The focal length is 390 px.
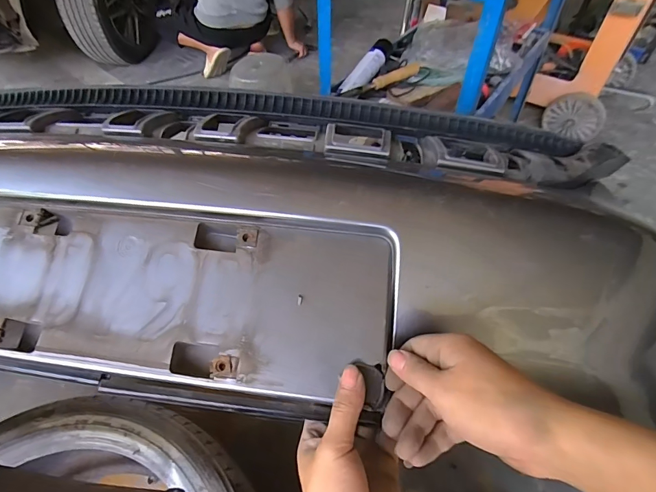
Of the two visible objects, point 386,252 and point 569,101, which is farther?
point 569,101

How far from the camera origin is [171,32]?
2054mm

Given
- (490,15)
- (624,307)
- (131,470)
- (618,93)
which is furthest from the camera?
(618,93)

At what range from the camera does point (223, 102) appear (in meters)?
0.494

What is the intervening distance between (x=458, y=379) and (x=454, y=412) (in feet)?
0.070

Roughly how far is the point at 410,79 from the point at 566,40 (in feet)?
4.044

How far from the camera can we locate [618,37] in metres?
1.358

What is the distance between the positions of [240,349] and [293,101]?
1.030 feet

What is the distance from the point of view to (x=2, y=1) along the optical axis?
170.4cm

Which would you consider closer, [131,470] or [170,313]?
[170,313]

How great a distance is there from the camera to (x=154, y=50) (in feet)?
6.742

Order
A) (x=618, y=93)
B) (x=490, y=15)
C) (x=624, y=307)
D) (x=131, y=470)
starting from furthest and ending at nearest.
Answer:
(x=618, y=93)
(x=131, y=470)
(x=490, y=15)
(x=624, y=307)

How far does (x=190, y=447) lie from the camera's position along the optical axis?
616 millimetres

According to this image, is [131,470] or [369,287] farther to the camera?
[131,470]

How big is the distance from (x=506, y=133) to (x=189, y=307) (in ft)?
1.414

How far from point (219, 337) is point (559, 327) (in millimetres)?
520

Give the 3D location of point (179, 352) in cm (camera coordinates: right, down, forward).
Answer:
(-13.7, 9.8, 35.2)

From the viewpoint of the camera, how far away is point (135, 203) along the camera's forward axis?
364 mm

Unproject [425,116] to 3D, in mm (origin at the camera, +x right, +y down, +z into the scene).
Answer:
(117, -159, 496)

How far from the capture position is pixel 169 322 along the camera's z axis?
13.40 inches

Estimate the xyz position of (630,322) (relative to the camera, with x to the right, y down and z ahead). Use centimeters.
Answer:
(34.4, 8.7, 48.3)

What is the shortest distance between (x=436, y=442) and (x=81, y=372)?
0.306m

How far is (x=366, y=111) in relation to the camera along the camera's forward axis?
1.616 feet
